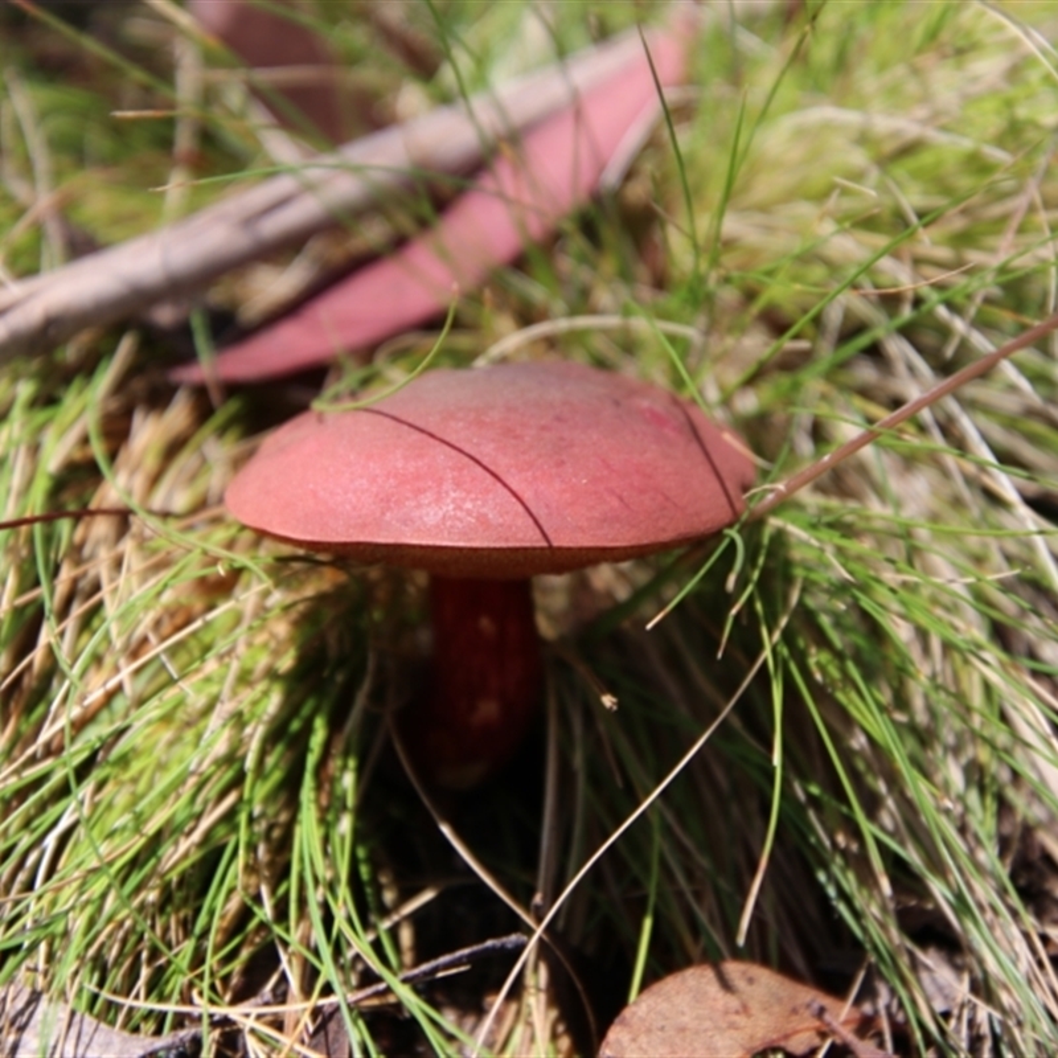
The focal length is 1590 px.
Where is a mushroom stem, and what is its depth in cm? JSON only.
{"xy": [475, 680], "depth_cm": 20.3}
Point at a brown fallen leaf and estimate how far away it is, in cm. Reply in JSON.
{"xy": [464, 228], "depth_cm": 25.1}
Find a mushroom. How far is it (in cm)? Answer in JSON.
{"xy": [495, 517], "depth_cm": 16.5}
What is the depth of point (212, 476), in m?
0.227
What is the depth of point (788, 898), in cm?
20.2
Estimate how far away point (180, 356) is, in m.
0.241
